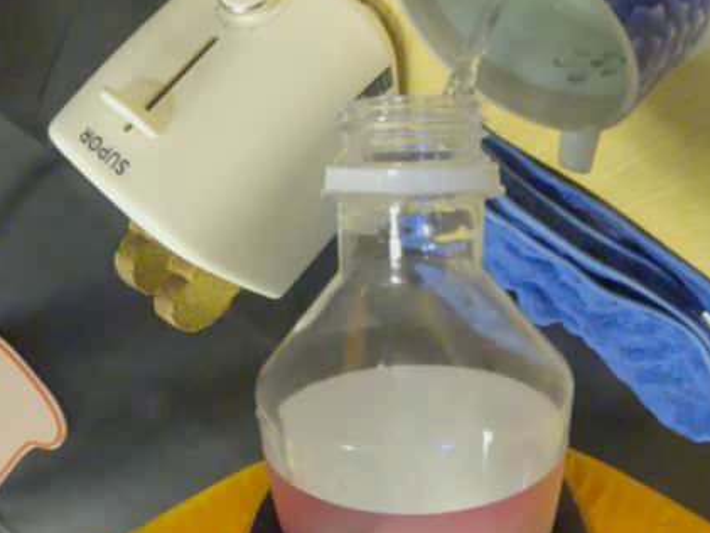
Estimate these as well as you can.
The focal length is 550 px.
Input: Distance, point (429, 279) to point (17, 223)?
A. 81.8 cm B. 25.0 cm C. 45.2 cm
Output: C
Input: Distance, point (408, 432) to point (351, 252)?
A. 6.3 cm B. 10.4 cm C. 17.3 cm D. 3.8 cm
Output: D
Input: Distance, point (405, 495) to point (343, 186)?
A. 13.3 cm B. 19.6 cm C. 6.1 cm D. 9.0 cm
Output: C
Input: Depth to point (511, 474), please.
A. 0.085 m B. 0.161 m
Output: A
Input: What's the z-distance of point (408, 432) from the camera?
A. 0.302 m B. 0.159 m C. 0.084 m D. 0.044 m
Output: C
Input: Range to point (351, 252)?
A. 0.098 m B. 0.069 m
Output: A
